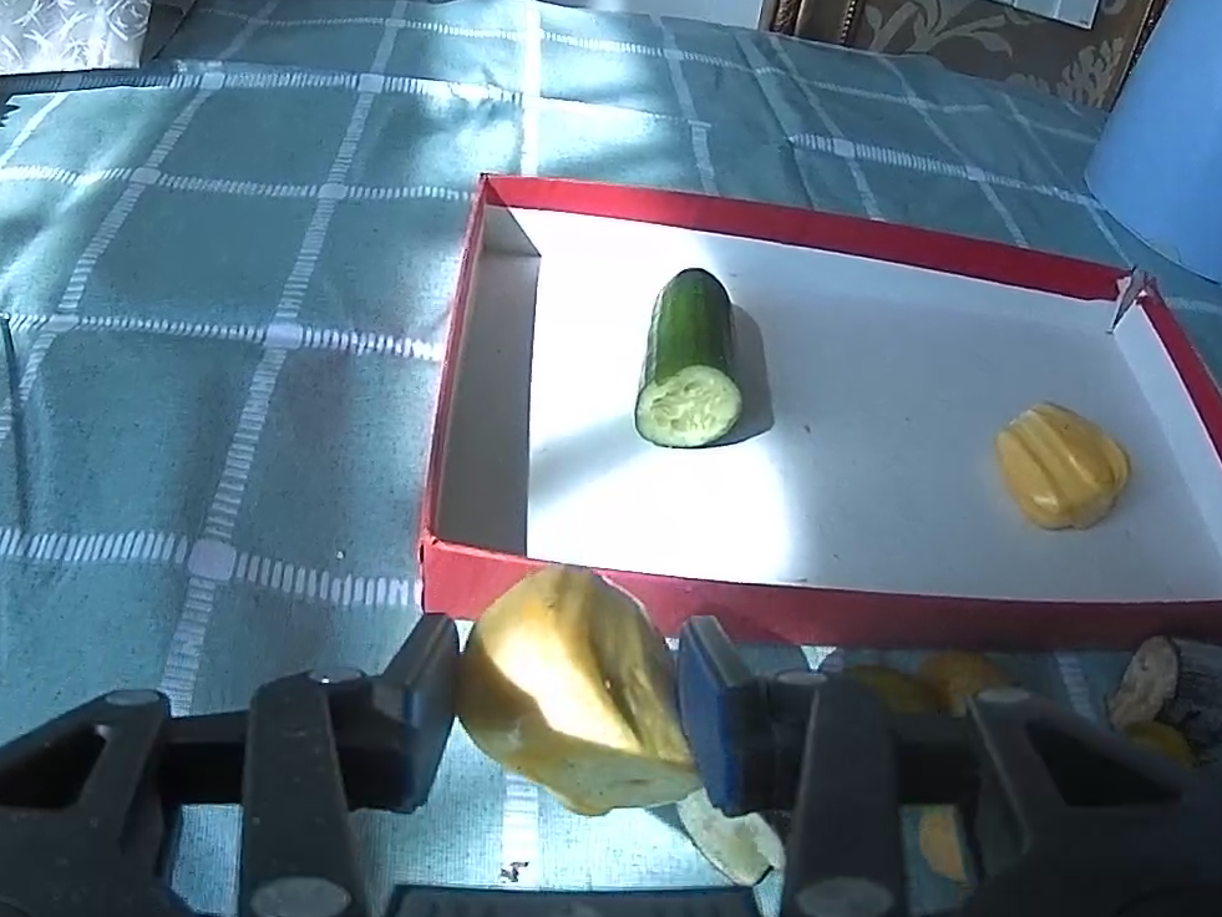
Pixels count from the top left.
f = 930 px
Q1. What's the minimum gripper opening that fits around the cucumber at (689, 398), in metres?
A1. 0.027 metres, roughly.

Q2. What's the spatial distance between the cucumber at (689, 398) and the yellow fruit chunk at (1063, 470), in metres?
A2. That's roughly 0.141 metres.

